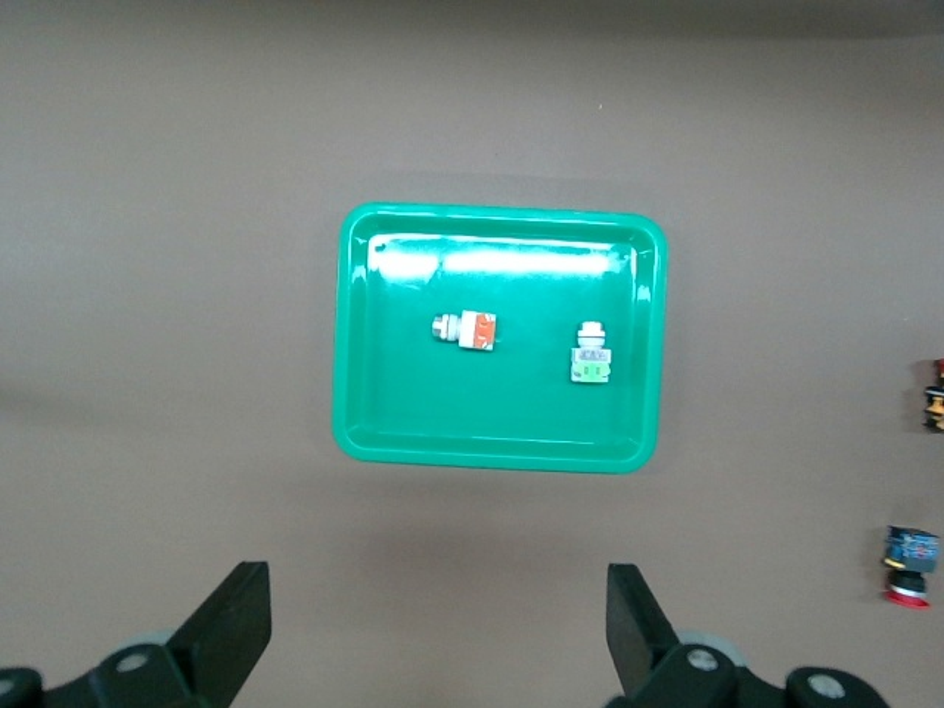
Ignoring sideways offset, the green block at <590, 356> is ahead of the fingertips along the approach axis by 42 cm.
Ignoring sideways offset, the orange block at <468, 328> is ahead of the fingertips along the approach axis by 43 cm.
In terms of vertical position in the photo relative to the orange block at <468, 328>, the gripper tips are further down.
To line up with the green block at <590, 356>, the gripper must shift right.
